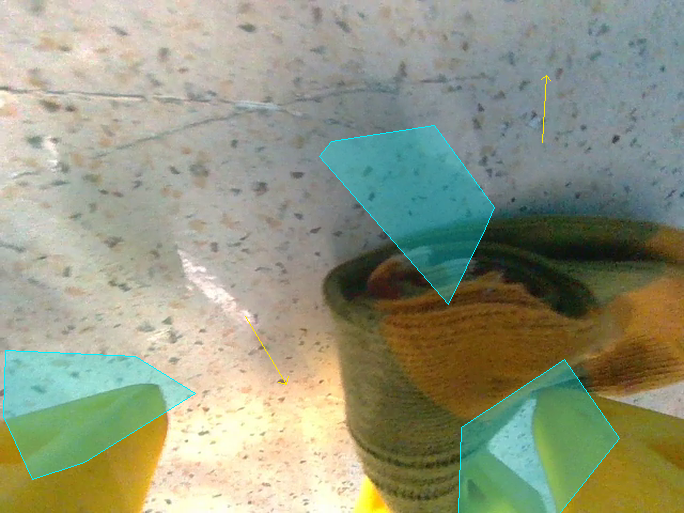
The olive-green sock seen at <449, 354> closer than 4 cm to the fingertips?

Yes.

